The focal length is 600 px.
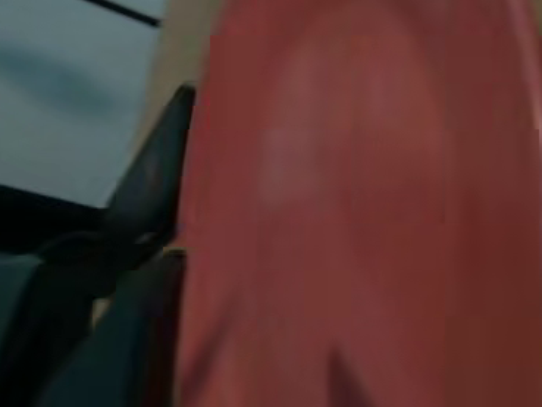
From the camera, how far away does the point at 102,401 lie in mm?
71

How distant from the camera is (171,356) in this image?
0.10 m

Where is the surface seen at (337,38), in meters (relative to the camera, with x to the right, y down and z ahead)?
(0.018, -0.047, 0.170)

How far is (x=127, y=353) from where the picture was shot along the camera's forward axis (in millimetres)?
77

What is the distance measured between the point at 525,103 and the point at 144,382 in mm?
56

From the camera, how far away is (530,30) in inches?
2.56

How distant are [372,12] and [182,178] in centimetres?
10.6

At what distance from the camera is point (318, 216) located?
0.578 feet

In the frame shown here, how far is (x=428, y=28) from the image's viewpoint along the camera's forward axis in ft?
0.37

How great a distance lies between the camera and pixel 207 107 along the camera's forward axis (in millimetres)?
224

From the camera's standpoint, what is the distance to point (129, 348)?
78 mm

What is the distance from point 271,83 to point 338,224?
0.06 meters

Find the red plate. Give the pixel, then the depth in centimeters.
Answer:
(375, 229), 15.1 centimeters

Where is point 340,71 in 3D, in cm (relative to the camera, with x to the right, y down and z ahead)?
(1.9, -3.8, 17.3)
